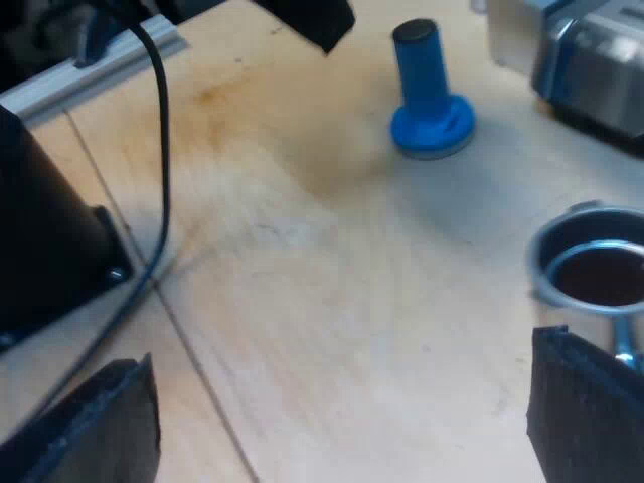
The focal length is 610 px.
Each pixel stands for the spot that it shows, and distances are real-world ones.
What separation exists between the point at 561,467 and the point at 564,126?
0.29 metres

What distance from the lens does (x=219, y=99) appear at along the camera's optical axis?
0.47 meters

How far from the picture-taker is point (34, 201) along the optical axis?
30.9cm

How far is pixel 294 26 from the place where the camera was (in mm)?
265

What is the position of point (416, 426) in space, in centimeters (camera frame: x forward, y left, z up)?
(25.4, -3.5, -7.2)

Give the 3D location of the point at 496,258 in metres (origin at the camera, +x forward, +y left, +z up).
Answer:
(0.301, -0.081, -0.003)

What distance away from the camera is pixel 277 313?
12.36 inches

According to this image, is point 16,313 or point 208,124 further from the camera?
point 208,124

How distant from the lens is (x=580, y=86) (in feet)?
1.06

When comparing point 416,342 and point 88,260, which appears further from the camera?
point 88,260

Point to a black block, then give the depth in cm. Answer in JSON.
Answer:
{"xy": [45, 231], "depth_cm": 32.1}

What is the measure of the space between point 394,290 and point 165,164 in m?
0.20

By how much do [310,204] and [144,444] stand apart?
0.890 feet

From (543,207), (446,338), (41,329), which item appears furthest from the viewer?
(41,329)

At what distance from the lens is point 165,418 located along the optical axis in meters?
0.29

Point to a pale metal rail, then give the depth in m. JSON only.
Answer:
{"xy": [60, 86], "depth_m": 0.525}

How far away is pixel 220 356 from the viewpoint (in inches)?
12.00

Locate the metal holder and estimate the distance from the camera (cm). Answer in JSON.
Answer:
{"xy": [592, 270], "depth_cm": 26.4}

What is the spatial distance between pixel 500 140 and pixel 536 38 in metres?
0.06

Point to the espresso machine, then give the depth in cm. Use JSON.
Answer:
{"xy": [589, 55], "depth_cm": 31.1}

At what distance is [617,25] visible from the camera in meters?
0.31
